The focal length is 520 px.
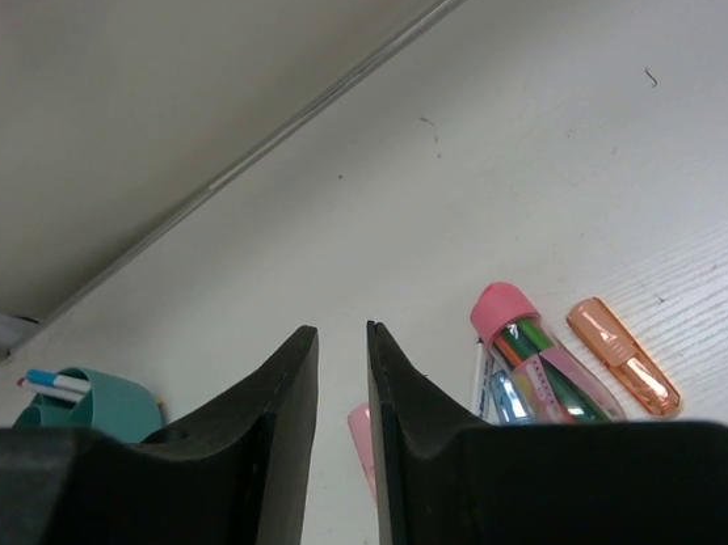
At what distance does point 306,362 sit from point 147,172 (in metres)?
0.659

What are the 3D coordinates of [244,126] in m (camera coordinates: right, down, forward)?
(-0.155, -0.189, 0.667)

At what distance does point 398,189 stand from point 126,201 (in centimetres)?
43.1

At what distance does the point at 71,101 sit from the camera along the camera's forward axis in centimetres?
57.1

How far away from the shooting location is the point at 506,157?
442 mm

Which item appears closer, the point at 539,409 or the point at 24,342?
the point at 539,409

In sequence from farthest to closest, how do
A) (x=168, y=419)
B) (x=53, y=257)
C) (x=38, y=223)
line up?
(x=53, y=257) → (x=38, y=223) → (x=168, y=419)

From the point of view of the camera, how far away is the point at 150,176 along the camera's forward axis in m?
0.697

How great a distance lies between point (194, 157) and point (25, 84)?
0.675 feet

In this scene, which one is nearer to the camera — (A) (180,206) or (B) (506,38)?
(B) (506,38)

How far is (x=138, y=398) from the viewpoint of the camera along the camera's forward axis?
1.726 feet

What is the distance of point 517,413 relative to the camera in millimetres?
338

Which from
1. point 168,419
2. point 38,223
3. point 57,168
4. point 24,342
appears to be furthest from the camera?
point 24,342

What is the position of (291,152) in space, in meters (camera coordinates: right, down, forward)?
(-0.087, -0.145, 0.622)

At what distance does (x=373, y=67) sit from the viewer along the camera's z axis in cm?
59.7

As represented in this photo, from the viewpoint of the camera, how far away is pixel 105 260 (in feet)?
2.705

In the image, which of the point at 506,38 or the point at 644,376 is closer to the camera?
the point at 644,376

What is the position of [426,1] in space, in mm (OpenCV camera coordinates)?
(72, -311, 590)

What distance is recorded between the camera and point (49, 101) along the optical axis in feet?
1.849

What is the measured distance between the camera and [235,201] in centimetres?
65.2

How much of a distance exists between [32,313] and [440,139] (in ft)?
2.666

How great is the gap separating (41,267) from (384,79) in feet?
2.015

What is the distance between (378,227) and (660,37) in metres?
0.278
